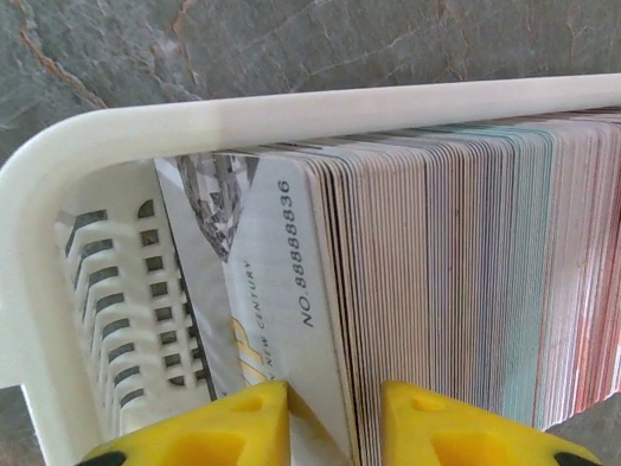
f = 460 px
Estimate how far from the lens the card holder at (311, 108) is. Round it.
Answer: 9 cm.
What distance separates the tilted card at (281, 257) from the camera? Round it.
Answer: 8 cm.
Calculate the distance from the tilted card at (281, 257) to the card holder at (311, 108). Round it.
Answer: 3 cm.
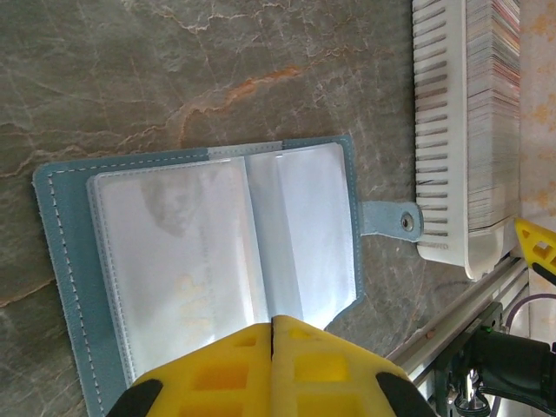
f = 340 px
Estimate how far from the lens the teal wallet at (200, 252) is. Round it.
Answer: 13 cm.
What distance separates the spot at pixel (443, 53) from the camera? Round it.
Answer: 25 cm.
Calculate the distance from the teal wallet at (200, 252) to the spot at pixel (30, 155). Round it.
Answer: 6 cm.
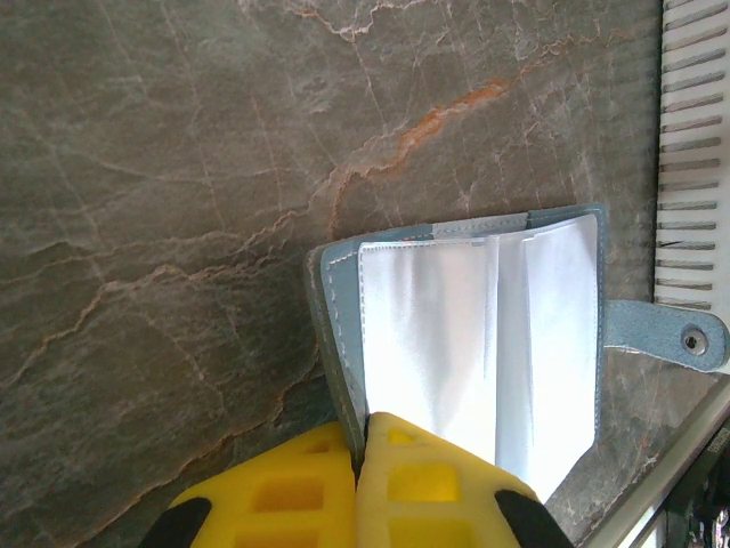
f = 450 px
Estimate how far from the lens the teal wallet at (456, 343) is. Round it.
Answer: 12 cm.
What distance separates the holder at (690, 137) from the camera? Round it.
Answer: 21 cm.
Calculate the distance from the teal wallet at (456, 343) to the holder at (690, 137). Round it.
Answer: 18 cm.
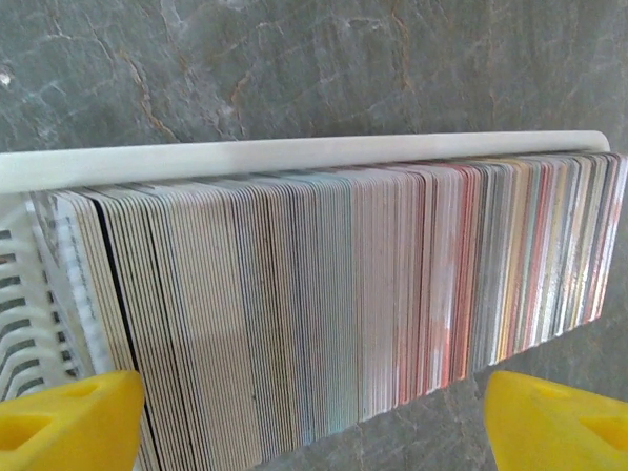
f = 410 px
Estimate how far from the lens the card holder at (289, 152) is. Round it.
Answer: 12 cm.
What distance separates the spot at pixel (240, 95) from the camera? Round it.
Answer: 15 cm.
Calculate the distance from the spot at pixel (545, 127) to the card holder at (289, 152). Round it.
Answer: 19 cm.
